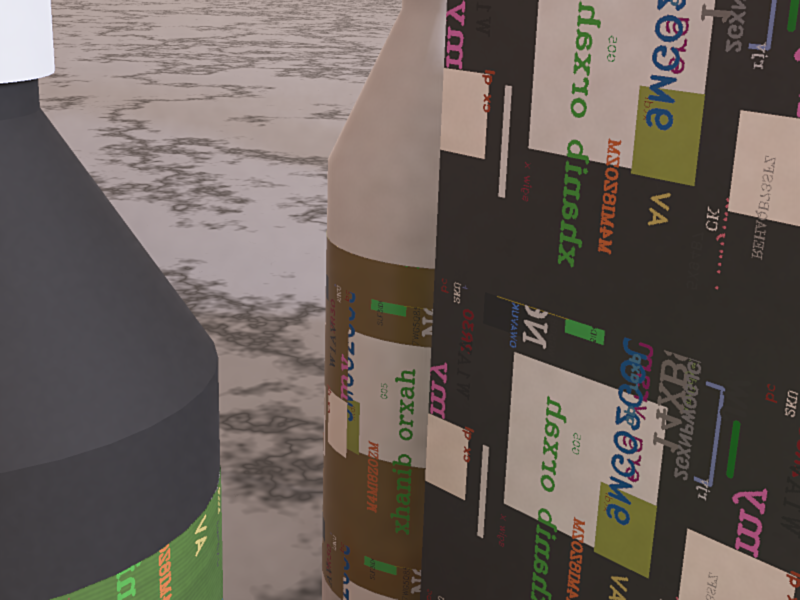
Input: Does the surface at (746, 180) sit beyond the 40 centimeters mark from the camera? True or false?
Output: false
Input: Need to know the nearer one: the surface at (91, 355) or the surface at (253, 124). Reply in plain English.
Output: Pretty sure it's the surface at (91, 355).
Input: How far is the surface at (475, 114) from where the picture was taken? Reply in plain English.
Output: That's 19.9 centimeters.
